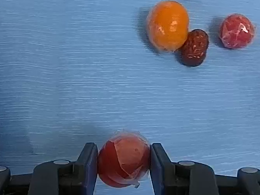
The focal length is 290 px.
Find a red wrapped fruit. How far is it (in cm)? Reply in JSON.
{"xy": [123, 161], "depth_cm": 13.7}
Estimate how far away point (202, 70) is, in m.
0.238
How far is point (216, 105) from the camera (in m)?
0.227
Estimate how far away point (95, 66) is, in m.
0.223
